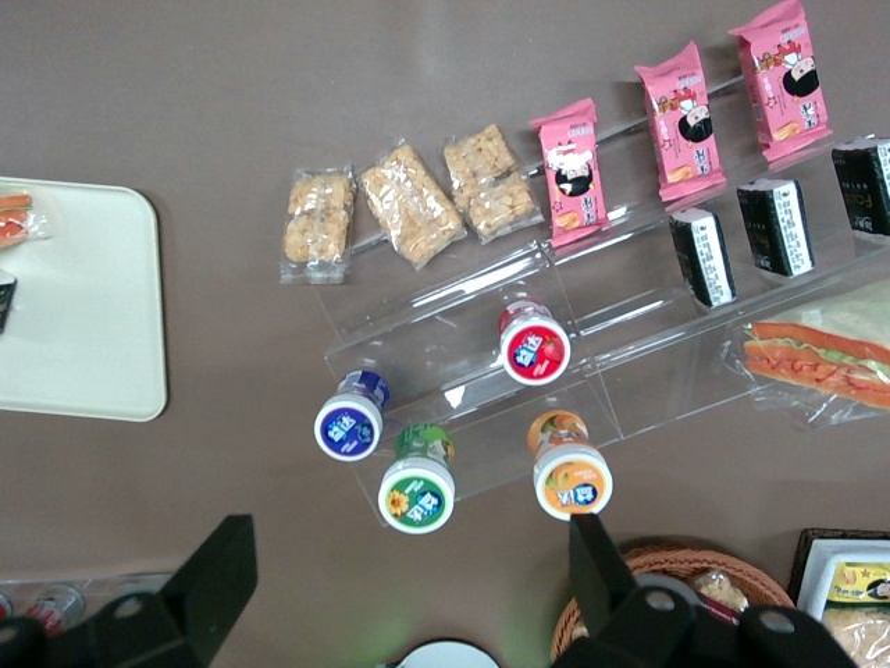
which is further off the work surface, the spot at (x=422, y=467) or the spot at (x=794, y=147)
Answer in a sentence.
The one that's higher is the spot at (x=422, y=467).
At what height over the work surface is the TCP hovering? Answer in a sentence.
The fingertips are 17.2 in off the work surface.
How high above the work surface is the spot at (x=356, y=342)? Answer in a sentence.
The spot at (x=356, y=342) is 0.0 in above the work surface.
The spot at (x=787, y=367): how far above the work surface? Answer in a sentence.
The spot at (x=787, y=367) is 7.1 in above the work surface.
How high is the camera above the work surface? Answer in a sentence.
The lens's height over the work surface is 22.5 in.
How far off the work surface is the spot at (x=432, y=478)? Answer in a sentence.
Relative to the work surface, the height of the spot at (x=432, y=478) is 9.1 in.
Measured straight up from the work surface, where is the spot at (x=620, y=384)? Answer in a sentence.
Measured up from the work surface, the spot at (x=620, y=384) is at 0.0 in.
